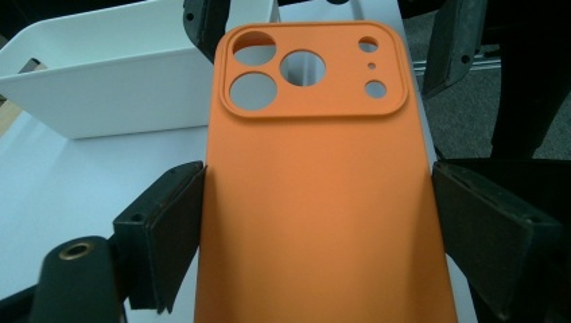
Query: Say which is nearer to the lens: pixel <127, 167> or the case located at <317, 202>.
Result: the case located at <317, 202>
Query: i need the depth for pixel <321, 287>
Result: approximately 7.5 cm
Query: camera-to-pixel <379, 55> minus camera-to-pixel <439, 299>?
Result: approximately 2.7 cm
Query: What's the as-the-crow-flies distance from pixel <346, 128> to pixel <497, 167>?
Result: approximately 40.5 cm
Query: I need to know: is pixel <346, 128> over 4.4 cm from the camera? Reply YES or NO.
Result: YES
